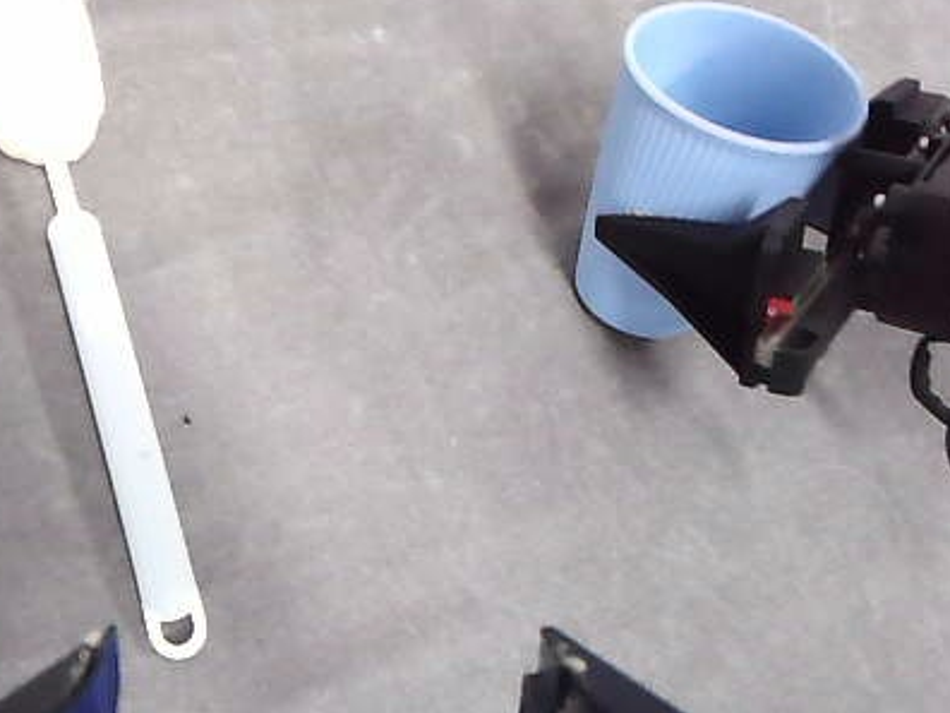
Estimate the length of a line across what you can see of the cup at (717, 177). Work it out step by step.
True span ≈ 7.3 cm
Edges: (601, 151), (804, 198)
Apparent span = √((804 − 601)² + (198 − 151)²) = 208 px
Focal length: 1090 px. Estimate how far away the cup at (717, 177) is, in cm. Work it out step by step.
Distance = focal length × true span ÷ apparent span = 1090 × 7.3 ÷ 208 = 38.3 cm
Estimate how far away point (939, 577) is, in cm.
44.4
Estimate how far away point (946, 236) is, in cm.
33.2
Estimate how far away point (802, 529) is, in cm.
43.9
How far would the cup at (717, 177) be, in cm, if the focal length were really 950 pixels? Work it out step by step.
Distance = focal length × true span ÷ apparent span = 950 × 7.3 ÷ 208 = 33.3 cm
